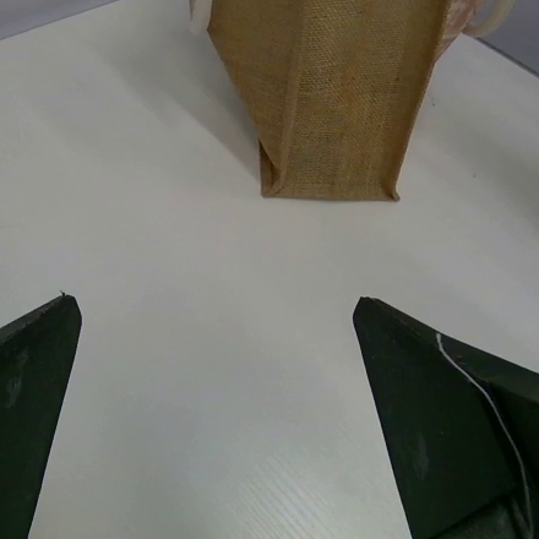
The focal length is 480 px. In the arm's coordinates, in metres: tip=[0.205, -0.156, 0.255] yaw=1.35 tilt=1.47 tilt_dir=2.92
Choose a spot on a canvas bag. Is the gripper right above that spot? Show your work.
Canvas bag: at (328, 37)
Going straight down, the gripper lands at: (197, 463)
Error right in the image ≈ 0.088 m
Error up in the image ≈ 0.291 m
Image right, in the arm's axes = (cos(yaw), sin(yaw)) = (cos(1.35), sin(1.35)) = (0.219, 0.976)
Image up, in the arm's axes = (-sin(yaw), cos(yaw)) = (-0.976, 0.219)
Move = error right * image right + error up * image up = 0.088 * (0.219, 0.976) + 0.291 * (-0.976, 0.219) = (-0.265, 0.150) m
New position = tip + move = (0.205, -0.156) + (-0.265, 0.150) = (-0.060, -0.006) m
Length of the move = sqrt((-0.265)^2 + 0.150^2) = 0.305 m
Lined up (within 0.02 m)? 0.305 >= 0.02, so no
